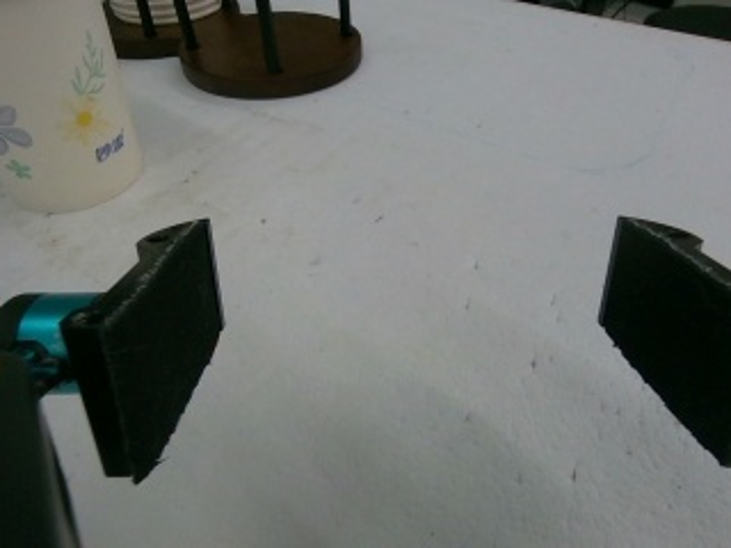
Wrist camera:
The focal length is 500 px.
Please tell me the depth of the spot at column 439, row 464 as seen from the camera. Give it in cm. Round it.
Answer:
12
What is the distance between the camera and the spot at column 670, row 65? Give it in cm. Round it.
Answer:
30
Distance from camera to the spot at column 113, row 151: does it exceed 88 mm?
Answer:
Yes.
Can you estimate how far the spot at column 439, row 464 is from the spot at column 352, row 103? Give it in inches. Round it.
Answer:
8
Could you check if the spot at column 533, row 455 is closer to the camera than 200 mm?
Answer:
Yes.
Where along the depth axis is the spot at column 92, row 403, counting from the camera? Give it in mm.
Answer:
68
